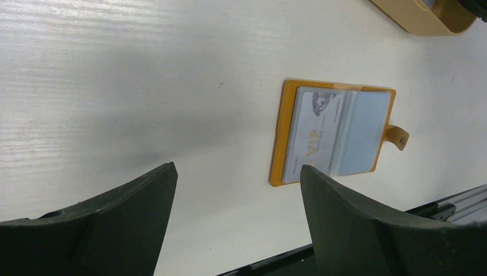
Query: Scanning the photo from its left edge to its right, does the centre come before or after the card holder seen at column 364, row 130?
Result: before
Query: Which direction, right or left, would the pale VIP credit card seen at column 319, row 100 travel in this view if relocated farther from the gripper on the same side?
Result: right
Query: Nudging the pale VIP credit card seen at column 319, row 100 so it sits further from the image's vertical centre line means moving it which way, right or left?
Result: right
